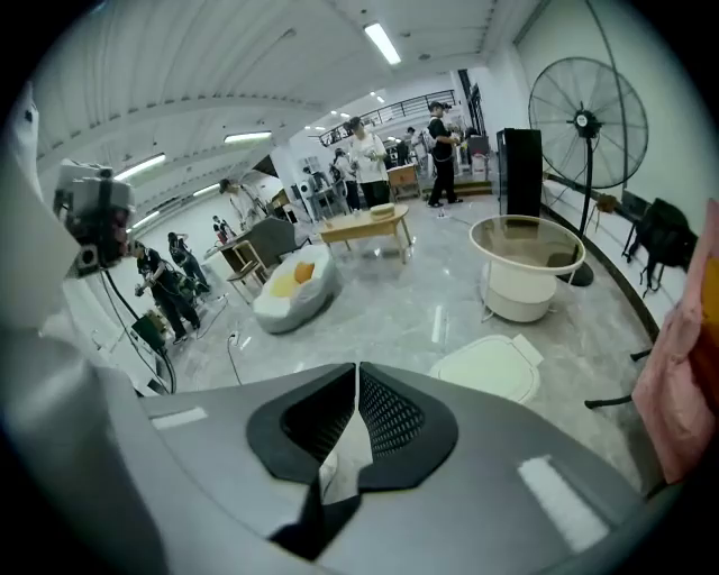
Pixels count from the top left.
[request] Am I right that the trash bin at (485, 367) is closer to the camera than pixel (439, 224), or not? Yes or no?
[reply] yes
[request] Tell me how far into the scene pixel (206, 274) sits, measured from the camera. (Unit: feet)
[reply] 10.8 feet.
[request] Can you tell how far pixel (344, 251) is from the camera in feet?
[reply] The depth is 7.6 feet.
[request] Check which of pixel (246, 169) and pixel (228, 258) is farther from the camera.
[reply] Pixel (246, 169), I'd say.
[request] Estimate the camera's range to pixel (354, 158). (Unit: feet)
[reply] Looks like 6.6 feet.
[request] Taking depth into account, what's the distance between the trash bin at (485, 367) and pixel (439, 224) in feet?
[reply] I get 7.1 feet.
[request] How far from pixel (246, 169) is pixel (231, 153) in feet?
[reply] About 5.4 feet, straight-line.
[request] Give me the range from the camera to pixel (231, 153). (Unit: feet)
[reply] About 11.6 feet.
